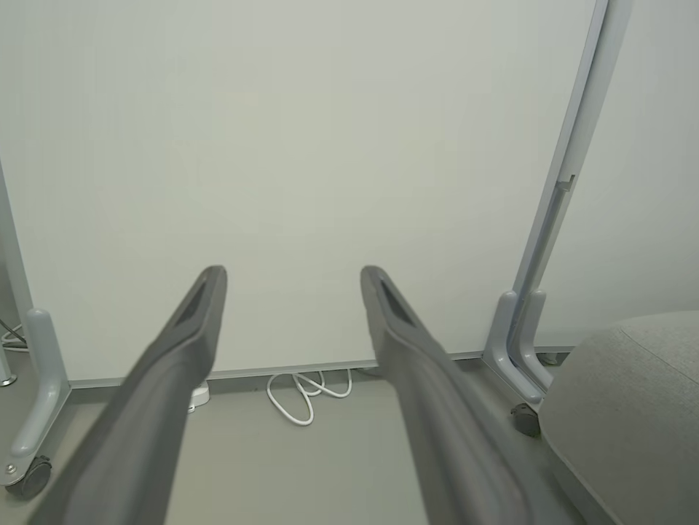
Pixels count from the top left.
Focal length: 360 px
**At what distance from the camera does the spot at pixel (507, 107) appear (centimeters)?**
66.4 centimeters.

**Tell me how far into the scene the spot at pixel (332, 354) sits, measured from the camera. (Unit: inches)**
31.1 inches.

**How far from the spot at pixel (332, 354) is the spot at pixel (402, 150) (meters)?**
0.446 meters.

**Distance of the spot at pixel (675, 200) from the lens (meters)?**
0.872 meters.

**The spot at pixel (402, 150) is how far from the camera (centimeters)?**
64.2 centimeters.

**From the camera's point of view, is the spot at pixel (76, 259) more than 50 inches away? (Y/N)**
N.

